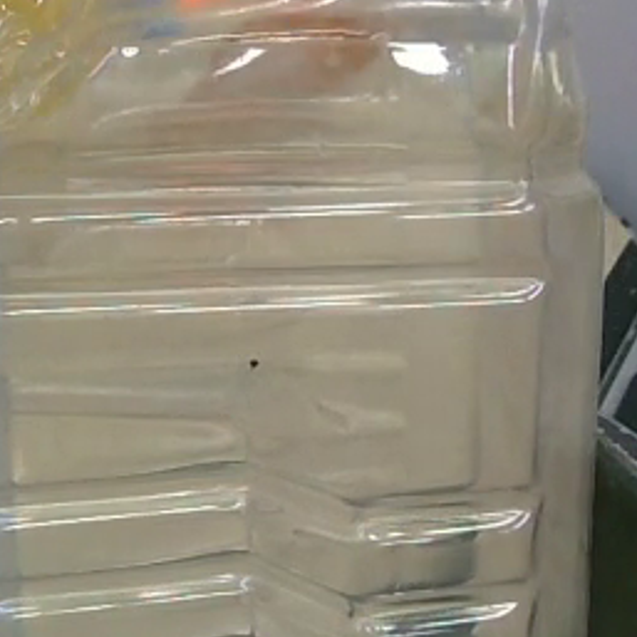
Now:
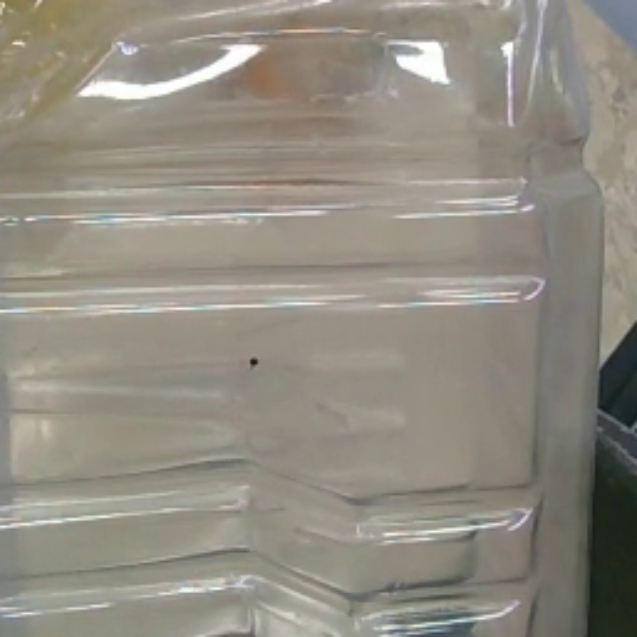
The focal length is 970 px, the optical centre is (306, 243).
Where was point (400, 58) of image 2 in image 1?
moved
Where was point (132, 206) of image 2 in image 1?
moved
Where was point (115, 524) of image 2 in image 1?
moved
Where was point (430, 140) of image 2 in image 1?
moved
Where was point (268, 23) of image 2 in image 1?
moved
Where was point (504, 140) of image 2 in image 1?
moved
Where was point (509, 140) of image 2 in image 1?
moved
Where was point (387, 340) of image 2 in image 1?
moved
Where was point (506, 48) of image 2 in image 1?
moved
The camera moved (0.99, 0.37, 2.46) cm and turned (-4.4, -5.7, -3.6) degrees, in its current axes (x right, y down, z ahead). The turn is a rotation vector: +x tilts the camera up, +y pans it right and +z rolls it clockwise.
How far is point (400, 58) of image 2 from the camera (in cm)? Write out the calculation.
Same point in image 1: it moved, so can't triangulate
Estimated depth ≈ 9.2 cm
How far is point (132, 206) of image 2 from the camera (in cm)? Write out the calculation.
Same point in image 1: it moved, so can't triangulate
Estimated depth ≈ 9.3 cm
